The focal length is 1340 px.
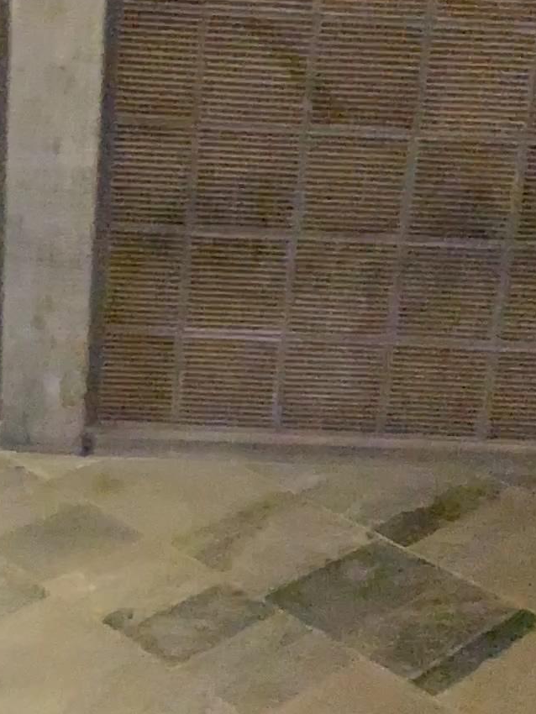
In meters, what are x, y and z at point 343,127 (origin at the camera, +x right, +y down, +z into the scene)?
(0.17, -0.52, 3.02)

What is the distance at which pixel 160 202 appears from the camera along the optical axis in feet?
10.0

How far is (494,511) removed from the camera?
124 inches

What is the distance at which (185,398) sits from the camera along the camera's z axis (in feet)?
10.6

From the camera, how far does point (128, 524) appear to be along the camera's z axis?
2924mm

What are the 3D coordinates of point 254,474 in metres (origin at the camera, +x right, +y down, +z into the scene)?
(-0.03, 0.28, 3.21)

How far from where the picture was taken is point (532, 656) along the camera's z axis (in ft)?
8.52

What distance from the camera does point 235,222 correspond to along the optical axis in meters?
3.08

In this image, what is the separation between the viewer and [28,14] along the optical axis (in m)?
2.84

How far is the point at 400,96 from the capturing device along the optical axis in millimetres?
3010

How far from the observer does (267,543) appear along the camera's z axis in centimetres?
292
